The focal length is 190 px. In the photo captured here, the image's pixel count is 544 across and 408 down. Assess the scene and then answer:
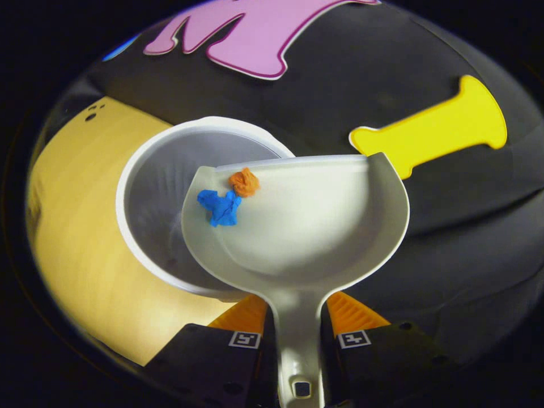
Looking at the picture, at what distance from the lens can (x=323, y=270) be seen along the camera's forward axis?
0.441 ft

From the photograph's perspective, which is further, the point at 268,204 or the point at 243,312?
the point at 268,204

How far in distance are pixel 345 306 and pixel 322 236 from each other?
0.07m

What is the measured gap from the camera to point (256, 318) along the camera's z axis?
0.09 meters

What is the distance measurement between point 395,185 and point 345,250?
3.20 inches

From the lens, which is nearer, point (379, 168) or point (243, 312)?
point (243, 312)

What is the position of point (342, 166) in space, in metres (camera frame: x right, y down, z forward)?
(0.070, -0.043, 0.169)

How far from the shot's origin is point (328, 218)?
155 millimetres

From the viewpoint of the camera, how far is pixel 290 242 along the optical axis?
0.15 meters

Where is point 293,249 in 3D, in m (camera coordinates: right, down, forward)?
(0.018, 0.044, 0.150)

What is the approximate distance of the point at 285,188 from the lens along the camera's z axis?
17.4 centimetres

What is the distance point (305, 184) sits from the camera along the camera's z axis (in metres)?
0.17

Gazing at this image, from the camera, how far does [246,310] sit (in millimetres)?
100

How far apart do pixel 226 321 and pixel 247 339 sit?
0.03 metres

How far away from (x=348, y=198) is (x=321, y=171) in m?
0.04

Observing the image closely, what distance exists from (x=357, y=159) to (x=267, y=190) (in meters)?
0.10

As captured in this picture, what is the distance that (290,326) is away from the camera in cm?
8.8

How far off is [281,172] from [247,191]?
1.56 inches

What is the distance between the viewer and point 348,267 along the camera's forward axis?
0.13 metres

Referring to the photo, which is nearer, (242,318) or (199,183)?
(242,318)

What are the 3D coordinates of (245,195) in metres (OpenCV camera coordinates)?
(-0.027, -0.010, 0.177)
